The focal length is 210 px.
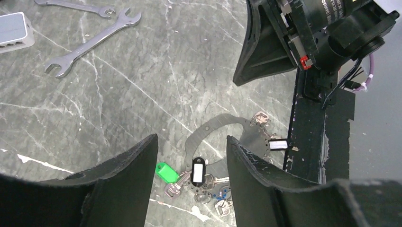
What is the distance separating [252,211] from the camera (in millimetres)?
75

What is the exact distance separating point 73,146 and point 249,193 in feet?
1.157

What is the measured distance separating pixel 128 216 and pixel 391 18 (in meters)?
0.427

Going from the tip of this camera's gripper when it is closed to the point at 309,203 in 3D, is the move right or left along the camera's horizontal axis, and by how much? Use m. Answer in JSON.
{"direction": "right", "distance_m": 0.029}

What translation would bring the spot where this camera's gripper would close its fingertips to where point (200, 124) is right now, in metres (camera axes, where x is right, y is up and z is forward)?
(0.007, -0.001, 0.228)

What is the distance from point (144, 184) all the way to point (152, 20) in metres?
0.432

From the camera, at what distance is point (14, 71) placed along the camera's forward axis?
1.250ft

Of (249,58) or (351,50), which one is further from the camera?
(351,50)

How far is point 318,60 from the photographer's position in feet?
1.389

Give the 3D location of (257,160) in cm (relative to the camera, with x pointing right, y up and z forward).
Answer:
(2.7, -2.2, 9.6)

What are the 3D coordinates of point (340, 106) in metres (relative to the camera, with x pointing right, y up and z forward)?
(0.288, 0.017, 0.417)

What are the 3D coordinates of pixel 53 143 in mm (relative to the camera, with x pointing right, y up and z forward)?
(-248, -48, 341)

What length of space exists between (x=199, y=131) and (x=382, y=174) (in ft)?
1.137

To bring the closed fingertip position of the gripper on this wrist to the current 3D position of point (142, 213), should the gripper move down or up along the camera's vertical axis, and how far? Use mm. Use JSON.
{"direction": "down", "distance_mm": 35}

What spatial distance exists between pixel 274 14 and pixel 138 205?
19.3 cm

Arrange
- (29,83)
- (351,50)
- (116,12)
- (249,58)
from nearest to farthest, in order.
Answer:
(249,58), (351,50), (29,83), (116,12)

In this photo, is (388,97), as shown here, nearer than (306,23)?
No

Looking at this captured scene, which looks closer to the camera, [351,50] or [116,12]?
[351,50]

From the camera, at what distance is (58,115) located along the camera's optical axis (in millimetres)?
359

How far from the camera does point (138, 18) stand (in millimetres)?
449

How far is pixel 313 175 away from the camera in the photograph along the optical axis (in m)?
0.361

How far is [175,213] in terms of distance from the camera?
32.0 cm

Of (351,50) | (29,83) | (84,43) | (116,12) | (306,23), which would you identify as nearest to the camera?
(306,23)

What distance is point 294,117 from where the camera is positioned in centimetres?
40.0

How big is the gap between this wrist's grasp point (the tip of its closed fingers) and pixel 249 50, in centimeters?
13.7

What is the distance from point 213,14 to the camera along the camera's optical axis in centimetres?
48.2

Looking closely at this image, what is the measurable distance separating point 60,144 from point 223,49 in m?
0.361
